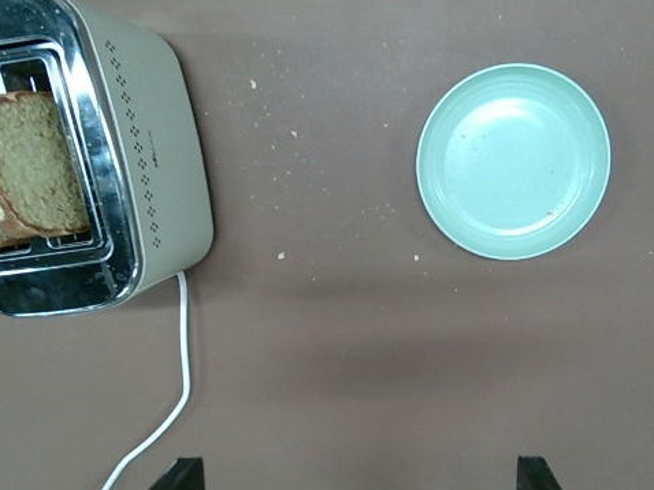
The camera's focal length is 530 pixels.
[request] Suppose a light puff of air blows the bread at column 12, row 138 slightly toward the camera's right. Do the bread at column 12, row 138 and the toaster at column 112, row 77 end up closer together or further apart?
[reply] closer together
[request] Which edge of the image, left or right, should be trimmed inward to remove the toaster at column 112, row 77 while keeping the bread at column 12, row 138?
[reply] right
